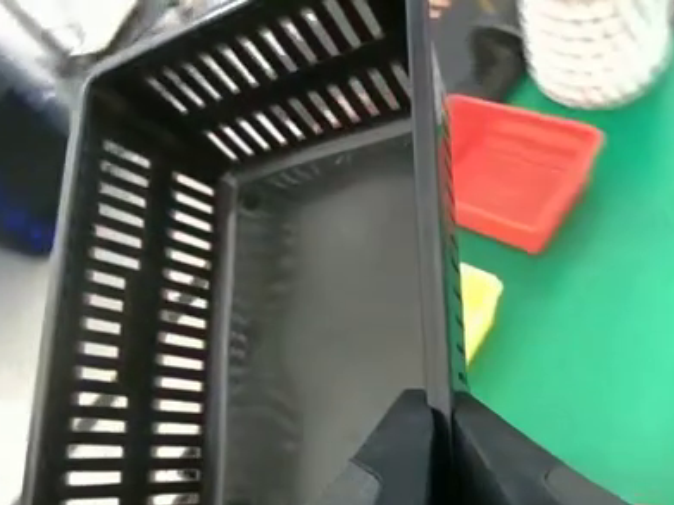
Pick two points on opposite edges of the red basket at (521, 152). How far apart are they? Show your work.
True size: about 11.9 cm
Edge pixels: (498, 237), (528, 110)
Size in pixels = sqrt((528 - 498)^2 + (237 - 110)^2) = 130 px
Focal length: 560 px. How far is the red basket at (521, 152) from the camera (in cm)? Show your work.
Depth = focal length * true size / size in pixels = 560 * 11.9 / 130 = 51.3 cm
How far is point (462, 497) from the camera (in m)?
0.089
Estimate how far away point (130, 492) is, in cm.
16.3
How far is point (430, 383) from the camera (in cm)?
9.8
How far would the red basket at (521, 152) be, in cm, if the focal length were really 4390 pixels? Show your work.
Depth = focal length * true size / size in pixels = 4390 * 11.9 / 130 = 401.9 cm
